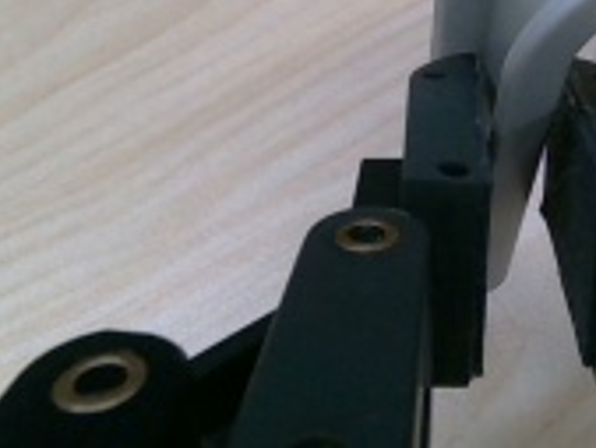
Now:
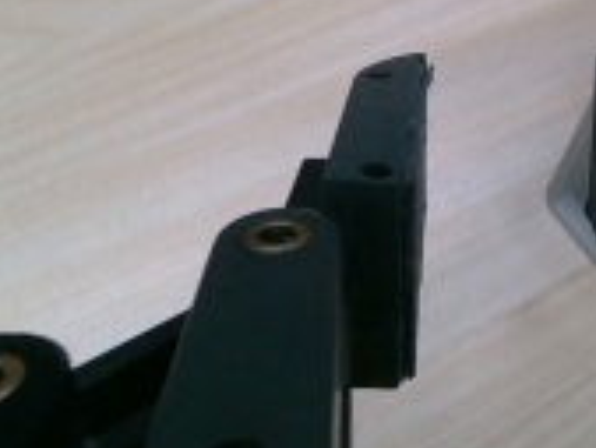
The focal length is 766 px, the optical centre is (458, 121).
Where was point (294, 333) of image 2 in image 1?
on the gripper
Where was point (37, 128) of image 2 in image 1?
out of view
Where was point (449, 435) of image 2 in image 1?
out of view
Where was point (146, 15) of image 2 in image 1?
out of view
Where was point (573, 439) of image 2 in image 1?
out of view
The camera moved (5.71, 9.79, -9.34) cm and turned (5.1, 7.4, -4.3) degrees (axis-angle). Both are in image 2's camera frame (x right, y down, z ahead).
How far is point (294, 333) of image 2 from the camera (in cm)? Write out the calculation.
Same point in image 1: it moves with the camera, so can't triangulate
Depth by eye ~ 6.1 cm
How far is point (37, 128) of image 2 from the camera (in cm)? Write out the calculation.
Same point in image 1: out of view, so can't triangulate
Depth by eye ~ 18.6 cm
